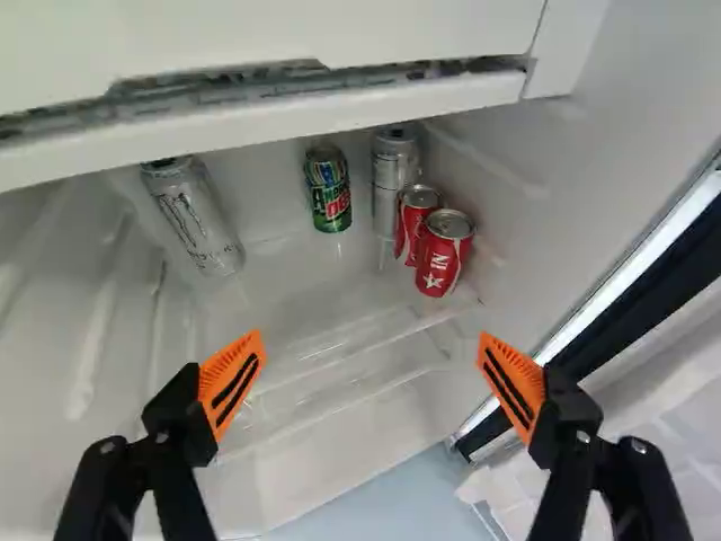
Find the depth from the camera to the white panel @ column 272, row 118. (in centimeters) 12.7 cm
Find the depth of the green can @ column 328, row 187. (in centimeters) 38.3 cm
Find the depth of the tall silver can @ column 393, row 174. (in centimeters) 34.8 cm
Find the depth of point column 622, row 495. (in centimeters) 9.7 cm
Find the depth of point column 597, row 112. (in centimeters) 17.4 cm
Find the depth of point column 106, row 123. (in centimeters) 10.4 cm
